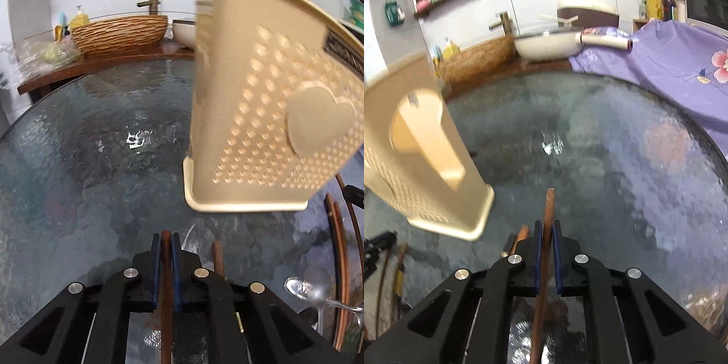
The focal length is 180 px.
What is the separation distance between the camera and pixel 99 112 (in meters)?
0.241

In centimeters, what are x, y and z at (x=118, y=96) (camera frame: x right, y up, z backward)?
(-10.7, 15.0, -27.5)

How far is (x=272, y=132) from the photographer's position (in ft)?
0.294

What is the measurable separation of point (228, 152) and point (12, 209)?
21.6cm

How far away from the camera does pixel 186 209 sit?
6.00 inches

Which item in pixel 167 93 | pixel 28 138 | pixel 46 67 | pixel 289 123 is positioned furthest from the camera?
pixel 46 67

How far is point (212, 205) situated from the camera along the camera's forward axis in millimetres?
149

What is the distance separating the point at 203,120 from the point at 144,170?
3.78 inches

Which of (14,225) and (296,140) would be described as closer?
(296,140)

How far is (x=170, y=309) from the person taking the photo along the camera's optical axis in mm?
98

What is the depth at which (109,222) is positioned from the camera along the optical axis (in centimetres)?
13.7

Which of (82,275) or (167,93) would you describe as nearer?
(82,275)

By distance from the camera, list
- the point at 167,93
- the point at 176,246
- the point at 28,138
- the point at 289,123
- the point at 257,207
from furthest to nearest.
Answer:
1. the point at 167,93
2. the point at 28,138
3. the point at 257,207
4. the point at 176,246
5. the point at 289,123

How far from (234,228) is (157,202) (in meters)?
0.070

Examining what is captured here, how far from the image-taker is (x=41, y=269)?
102mm

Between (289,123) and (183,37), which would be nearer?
(289,123)

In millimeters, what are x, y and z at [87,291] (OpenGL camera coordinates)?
(-38, -45, -57)

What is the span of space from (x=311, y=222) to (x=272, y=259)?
7.2 centimetres

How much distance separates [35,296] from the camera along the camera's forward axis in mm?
86

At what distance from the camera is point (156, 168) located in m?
0.177

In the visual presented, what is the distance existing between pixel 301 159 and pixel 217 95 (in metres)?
0.074

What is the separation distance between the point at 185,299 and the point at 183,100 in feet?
0.918

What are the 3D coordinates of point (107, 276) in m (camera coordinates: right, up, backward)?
(-0.054, -0.069, -0.111)
